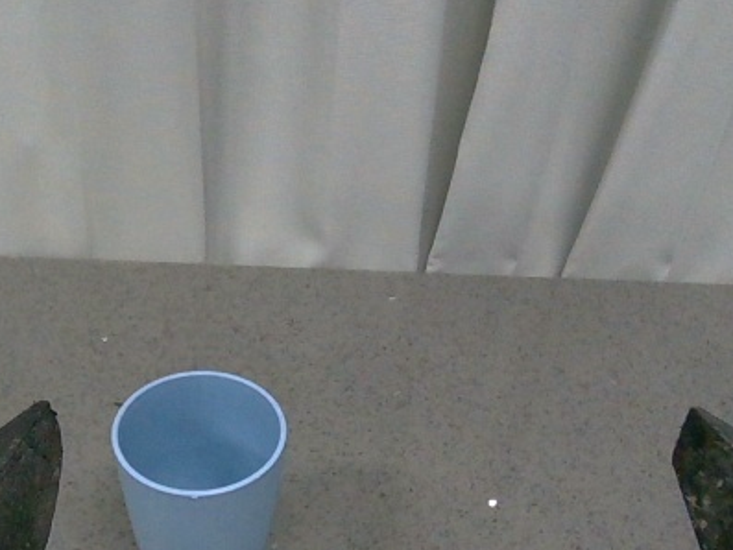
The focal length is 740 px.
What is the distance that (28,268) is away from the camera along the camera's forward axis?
1.998 ft

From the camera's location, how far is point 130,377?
51.0 cm

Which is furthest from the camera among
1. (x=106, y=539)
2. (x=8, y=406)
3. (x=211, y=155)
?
(x=211, y=155)

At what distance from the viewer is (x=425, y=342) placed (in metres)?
0.587

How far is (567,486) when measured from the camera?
47.4 centimetres

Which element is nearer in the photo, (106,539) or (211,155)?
(106,539)

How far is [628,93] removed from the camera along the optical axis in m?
0.606

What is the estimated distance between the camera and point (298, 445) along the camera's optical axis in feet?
1.557

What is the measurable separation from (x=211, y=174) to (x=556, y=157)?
29.2cm

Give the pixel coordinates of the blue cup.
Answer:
(200, 482)

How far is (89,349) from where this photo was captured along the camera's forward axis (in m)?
0.530

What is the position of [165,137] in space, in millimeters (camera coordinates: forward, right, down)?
(582, -162, -110)

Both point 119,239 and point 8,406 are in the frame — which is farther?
point 119,239

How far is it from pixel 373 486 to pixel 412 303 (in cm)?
21.0

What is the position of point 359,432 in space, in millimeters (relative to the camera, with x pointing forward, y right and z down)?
(491, -6, 105)

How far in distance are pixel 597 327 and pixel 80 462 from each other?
0.423m

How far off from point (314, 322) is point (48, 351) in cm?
20.5

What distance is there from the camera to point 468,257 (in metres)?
0.675
